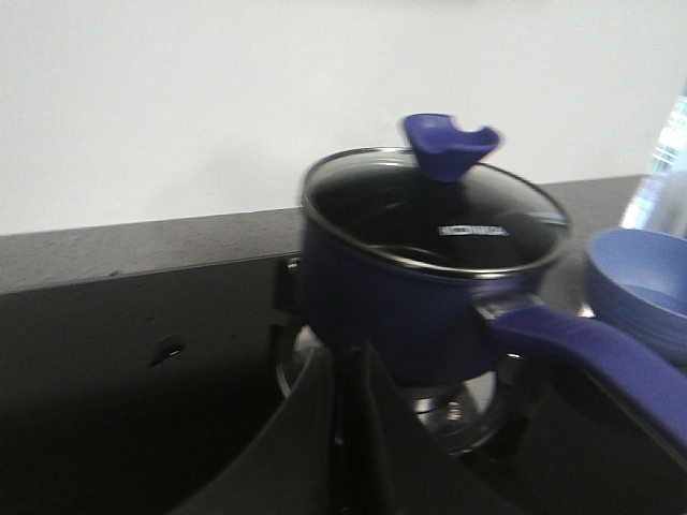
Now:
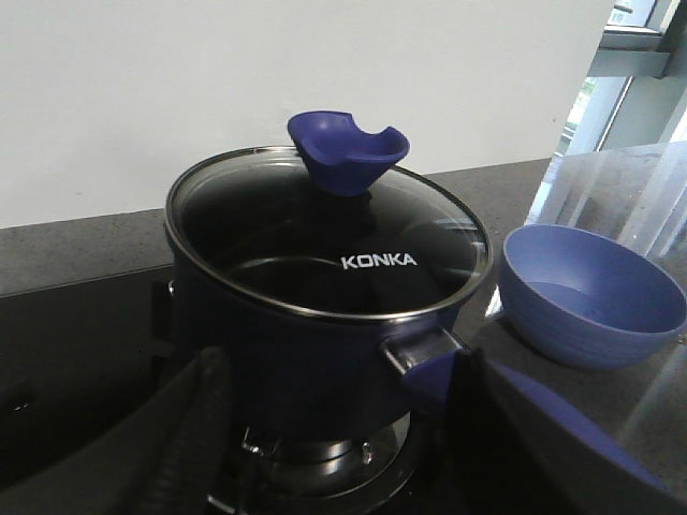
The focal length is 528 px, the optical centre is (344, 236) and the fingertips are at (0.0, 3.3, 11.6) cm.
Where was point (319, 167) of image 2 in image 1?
[426, 156]
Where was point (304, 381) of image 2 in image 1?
[406, 326]
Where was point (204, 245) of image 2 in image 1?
[332, 215]
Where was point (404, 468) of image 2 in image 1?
[487, 425]
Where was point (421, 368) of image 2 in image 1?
[508, 315]
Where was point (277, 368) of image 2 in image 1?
[384, 314]
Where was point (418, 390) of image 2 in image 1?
[503, 333]
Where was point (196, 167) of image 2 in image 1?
[324, 160]
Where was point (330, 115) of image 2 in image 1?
[435, 117]
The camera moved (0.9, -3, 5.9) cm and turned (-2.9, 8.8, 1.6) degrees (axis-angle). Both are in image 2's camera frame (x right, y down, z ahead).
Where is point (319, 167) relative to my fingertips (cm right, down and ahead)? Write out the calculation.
Match in image 1: (426, 156)
Lens distortion: small
With the camera's turn undone = (426, 156) rotated by (2.9, -8.8, -1.6) degrees = (342, 128)
Shift in y = 128 - 167 = -39 px
Pixels from centre = 128 - 236 = -108 px
Depth = (focal length · move down - pixels from centre · move ahead) / shift = (528 · (-3) - (-108) · 5.9) / (-39) = (-1584 - (-637.2)) / (-39) = -946.8 / (-39) = 24.3 cm
Right of the camera = (x - centre x) · depth / focal length = (319 - 344) · 24.3 / 528 = -1.2 cm
Down from the camera = (y - centre y) · depth / focal length = (167 - 236) · 24.3 / 528 = -3.2 cm
Offset = (right, down, depth) - fingertips = (-1.2, -3.2, 24.3) - (0.0, 3.3, 11.6) = (-1.2, -6.5, 12.7) cm
Between the fingers? no
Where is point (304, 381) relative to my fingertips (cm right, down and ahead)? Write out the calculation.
Match in image 1: (406, 326)
Lens distortion: small
With the camera's turn undone = (406, 326) rotated by (2.9, -8.8, -1.6) degrees = (327, 298)
Shift in y = 298 - 381 = -83 px
Pixels from centre = 298 - 236 = 62 px
Depth = (focal length · move down - pixels from centre · move ahead) / shift = (528 · (-3) - 62 · 5.9) / (-83) = (-1584 - 365.8) / (-83) = -1949.8 / (-83) = 23.5 cm
Right of the camera = (x - centre x) · depth / focal length = (304 - 344) · 23.5 / 528 = -1.8 cm
Down from the camera = (y - centre y) · depth / focal length = (381 - 236) · 23.5 / 528 = 6.5 cm
Offset = (right, down, depth) - fingertips = (-1.8, 6.5, 23.5) - (0.0, 3.3, 11.6) = (-1.8, 3.2, 11.9) cm
Between the fingers? no
